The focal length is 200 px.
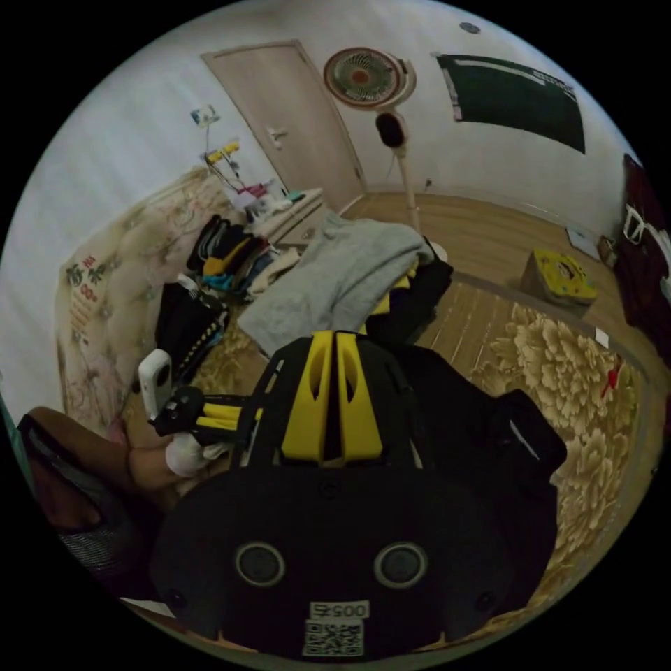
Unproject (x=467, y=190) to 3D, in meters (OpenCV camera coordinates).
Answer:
(1.256, -1.439, 1.303)

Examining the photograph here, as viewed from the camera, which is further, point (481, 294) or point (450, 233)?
point (450, 233)

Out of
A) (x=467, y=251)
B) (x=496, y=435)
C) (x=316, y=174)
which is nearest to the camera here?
(x=496, y=435)

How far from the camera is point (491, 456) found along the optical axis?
23.0cm

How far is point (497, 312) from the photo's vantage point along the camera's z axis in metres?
0.356

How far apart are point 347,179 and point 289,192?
80.0cm

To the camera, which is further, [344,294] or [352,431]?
[344,294]

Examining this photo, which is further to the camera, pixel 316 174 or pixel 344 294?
pixel 316 174

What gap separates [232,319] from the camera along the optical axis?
2.408ft

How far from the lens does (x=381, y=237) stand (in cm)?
26.3

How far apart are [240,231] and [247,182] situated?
916 millimetres

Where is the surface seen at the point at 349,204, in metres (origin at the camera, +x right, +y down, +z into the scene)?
(0.135, -1.491, 1.860)

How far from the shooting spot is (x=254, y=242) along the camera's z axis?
0.621 meters

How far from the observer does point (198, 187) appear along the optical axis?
2.736ft

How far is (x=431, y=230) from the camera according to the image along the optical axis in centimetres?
125.6

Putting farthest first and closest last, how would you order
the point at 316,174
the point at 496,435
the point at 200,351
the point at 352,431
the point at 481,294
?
the point at 316,174 → the point at 200,351 → the point at 481,294 → the point at 496,435 → the point at 352,431

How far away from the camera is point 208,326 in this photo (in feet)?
2.069

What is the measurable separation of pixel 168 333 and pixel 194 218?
807mm

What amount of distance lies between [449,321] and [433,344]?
0.233 ft

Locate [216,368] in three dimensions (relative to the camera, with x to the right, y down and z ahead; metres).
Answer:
(-0.429, 0.101, 0.618)

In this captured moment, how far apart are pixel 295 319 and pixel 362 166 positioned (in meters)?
2.413

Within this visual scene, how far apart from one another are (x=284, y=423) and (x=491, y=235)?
5.476 feet

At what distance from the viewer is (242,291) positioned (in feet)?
2.174
